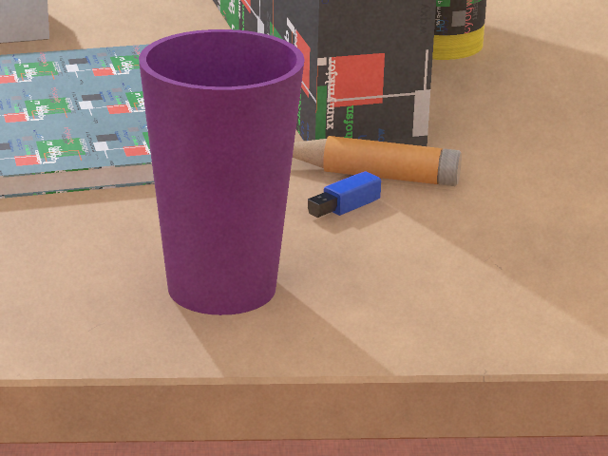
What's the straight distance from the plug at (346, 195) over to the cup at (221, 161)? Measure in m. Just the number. 0.13
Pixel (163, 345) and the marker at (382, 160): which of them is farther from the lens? marker at (382, 160)
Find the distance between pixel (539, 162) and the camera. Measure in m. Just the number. 0.82
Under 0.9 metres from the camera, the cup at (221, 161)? Yes.
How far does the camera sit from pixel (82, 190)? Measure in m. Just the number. 0.77
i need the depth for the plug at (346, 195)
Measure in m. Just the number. 0.75
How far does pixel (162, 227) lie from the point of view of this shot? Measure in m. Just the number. 0.67
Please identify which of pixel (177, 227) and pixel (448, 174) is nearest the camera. pixel (177, 227)
